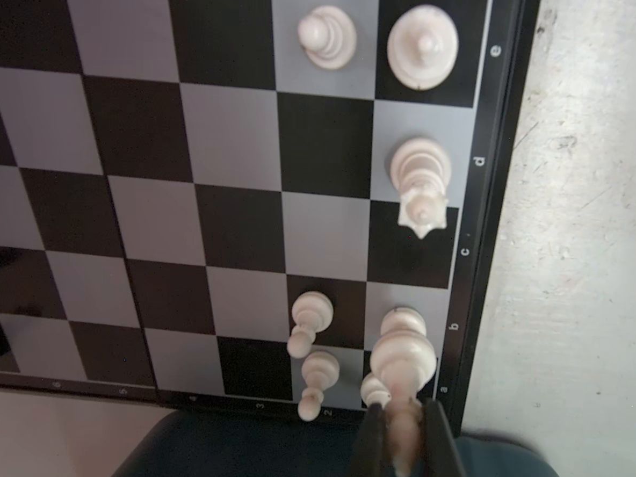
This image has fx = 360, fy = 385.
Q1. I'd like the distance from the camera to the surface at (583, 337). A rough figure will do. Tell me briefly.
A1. Roughly 144 millimetres.

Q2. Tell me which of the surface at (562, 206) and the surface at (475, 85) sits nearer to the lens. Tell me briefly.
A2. the surface at (475, 85)

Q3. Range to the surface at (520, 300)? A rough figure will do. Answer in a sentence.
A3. Its depth is about 144 millimetres.

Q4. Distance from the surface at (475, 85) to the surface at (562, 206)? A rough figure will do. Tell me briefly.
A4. About 62 millimetres.

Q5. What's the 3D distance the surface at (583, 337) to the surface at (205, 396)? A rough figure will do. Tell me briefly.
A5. About 177 millimetres, straight-line.

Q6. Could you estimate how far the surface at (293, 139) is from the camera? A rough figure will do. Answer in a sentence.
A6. The surface at (293, 139) sits about 125 millimetres away.

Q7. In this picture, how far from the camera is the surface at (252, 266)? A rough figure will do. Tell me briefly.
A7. 150 millimetres from the camera.

